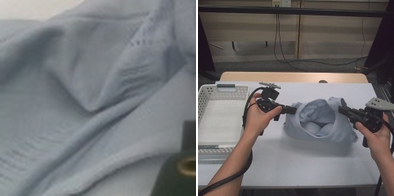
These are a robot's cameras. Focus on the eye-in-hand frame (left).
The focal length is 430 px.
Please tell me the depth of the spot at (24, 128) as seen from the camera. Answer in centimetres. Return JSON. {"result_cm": 22.9}
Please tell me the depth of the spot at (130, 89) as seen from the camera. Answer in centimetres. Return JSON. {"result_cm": 23.4}
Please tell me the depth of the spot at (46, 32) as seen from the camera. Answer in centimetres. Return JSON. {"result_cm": 24.1}
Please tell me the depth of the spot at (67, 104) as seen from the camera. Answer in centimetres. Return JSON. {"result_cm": 23.6}
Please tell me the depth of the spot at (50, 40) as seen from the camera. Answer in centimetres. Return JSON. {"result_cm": 24.2}
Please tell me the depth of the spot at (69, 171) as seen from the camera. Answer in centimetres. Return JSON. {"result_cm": 21.9}
